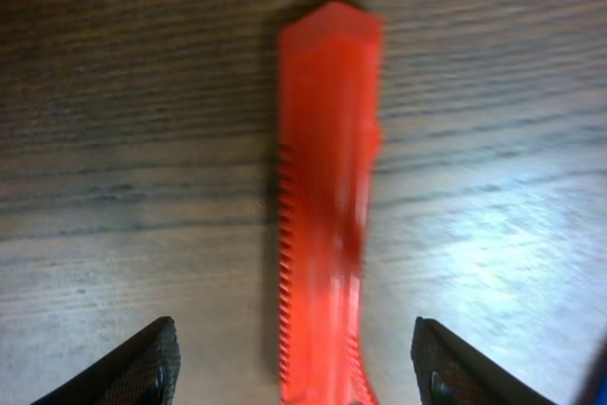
[request] wrist view, fingers at the orange cutter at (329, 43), up or down? Format: JSON
[reply] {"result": "up"}
[request] How far sideways must you move the gripper to be aligned with the orange cutter? [centimetres] Format: JSON Use signs: + is right.
[reply] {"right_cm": 0.7}
[request] how much further forward from the gripper tips to the orange cutter
[centimetres] Format: JSON
[reply] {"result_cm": 2.1}
